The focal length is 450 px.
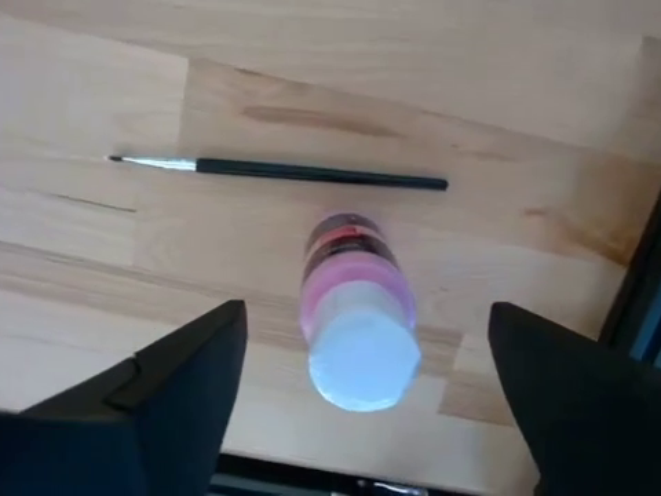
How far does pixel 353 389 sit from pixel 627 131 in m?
0.166

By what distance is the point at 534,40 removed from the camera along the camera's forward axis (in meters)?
0.176

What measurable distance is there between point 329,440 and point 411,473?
0.049 m

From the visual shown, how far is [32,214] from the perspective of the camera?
0.195 m

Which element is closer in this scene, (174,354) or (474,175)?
(174,354)

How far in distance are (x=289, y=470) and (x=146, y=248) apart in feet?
0.454

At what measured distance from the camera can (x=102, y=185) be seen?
19.2 cm

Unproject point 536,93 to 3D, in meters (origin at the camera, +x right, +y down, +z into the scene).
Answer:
(0.084, -0.063, 0.181)

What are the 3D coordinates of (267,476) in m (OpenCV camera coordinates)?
(-0.033, 0.121, 0.238)

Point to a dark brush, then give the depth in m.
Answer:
(294,171), 0.187 m

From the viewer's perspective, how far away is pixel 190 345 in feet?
0.258

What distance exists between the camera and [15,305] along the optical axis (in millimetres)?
208

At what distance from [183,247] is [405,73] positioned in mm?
120

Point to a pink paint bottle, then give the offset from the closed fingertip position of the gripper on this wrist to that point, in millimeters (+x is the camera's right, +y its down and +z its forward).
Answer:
(360, 324), offset (-4, 0, -7)

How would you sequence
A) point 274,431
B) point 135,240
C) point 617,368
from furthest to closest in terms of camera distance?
point 274,431 > point 135,240 > point 617,368

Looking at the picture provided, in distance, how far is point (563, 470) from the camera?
7.9cm

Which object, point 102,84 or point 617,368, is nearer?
point 617,368

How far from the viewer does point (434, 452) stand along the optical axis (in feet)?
0.770

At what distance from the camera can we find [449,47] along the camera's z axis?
0.578ft
